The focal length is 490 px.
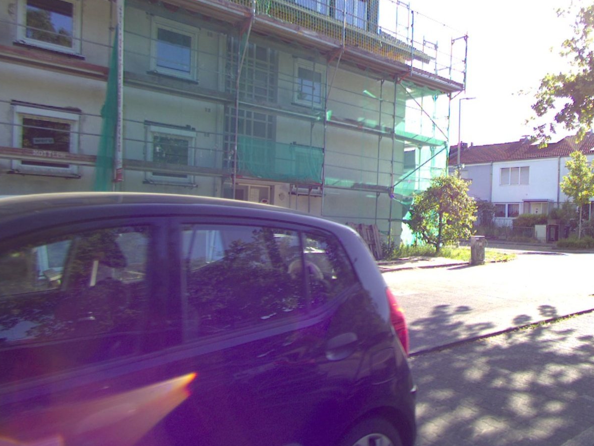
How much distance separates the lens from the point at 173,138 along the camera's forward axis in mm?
12801

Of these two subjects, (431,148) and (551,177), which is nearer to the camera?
(431,148)

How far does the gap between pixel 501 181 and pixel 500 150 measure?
134 inches

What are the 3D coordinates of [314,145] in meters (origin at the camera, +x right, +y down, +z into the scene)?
(0.56, -2.30, 15.29)

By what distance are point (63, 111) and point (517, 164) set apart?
35.0 metres

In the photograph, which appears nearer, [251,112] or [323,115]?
[251,112]

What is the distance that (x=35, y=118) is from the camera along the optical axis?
12658 millimetres

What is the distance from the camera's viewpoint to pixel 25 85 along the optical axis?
1193 cm

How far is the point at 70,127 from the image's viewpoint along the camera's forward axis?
1245cm

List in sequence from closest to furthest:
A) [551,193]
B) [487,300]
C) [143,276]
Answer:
[143,276] → [487,300] → [551,193]

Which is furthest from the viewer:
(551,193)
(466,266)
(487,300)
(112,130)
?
(551,193)

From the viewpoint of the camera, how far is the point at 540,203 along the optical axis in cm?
3693

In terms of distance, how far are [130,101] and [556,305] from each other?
431 inches

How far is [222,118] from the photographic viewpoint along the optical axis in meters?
14.5

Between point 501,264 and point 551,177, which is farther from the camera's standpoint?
point 551,177

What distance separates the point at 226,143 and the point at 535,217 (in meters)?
25.1

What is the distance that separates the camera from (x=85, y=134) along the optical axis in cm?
1266

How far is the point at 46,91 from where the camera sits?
12158 millimetres

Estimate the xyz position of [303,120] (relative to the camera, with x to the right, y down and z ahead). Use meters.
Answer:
(0.26, -3.21, 16.20)

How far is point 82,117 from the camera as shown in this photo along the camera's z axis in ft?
41.3

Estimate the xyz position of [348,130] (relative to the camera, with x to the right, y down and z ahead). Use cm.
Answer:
(186, -313, 1733)

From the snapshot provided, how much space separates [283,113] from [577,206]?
2548 centimetres

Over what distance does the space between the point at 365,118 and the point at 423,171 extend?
2863 millimetres
